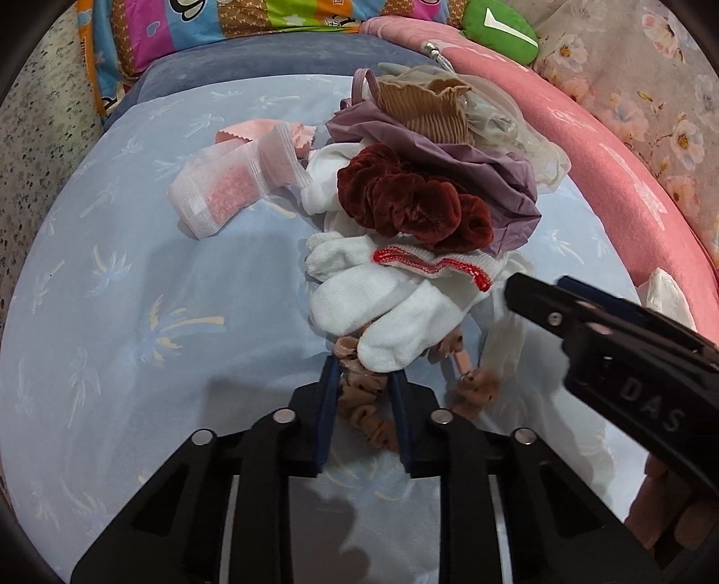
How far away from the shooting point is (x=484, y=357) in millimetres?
135

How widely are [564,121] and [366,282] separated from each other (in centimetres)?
54.4

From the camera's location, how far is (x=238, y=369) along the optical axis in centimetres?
11.6

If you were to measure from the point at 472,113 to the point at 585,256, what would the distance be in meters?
0.197

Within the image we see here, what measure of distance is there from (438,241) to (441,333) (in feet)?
0.125

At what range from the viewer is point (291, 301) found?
0.137 metres

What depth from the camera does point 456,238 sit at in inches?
4.38

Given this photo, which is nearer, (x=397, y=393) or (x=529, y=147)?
(x=397, y=393)

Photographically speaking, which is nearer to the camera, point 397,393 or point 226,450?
point 226,450

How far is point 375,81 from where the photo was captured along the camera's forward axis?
0.423 feet

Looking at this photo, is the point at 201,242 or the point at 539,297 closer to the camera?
the point at 539,297

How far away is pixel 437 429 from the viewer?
0.074 metres

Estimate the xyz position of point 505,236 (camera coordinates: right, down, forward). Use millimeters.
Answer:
(84, -34, 149)

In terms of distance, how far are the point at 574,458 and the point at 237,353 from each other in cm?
21.0

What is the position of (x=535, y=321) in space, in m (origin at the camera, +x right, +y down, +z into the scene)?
(0.073, 0.012, 0.103)

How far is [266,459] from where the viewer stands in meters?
0.059

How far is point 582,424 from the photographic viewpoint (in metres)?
0.127

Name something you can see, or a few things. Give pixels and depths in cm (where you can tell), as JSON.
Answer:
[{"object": "dark red velvet scrunchie", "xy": [413, 198], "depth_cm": 10.7}, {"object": "mauve cloth", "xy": [494, 180], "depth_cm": 12.2}, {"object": "light blue sheet", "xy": [112, 269]}, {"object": "peach spotted scrunchie", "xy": [368, 413], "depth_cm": 11.3}, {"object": "pink-filled white sachet", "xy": [224, 188], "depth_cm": 14.0}]
